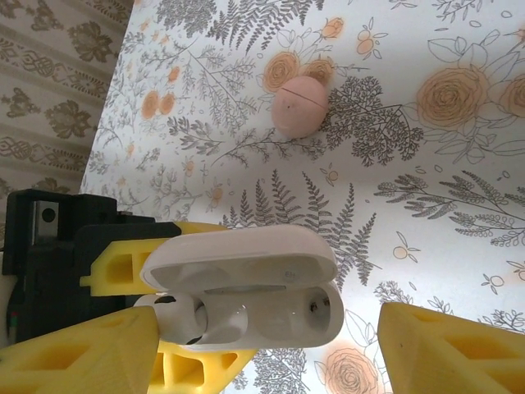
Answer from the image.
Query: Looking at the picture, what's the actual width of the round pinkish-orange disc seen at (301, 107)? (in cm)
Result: 4.6
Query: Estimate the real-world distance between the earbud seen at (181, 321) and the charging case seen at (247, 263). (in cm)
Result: 2.9
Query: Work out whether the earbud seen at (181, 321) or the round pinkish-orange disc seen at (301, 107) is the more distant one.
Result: round pinkish-orange disc
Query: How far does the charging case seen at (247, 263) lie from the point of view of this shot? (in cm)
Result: 9.0
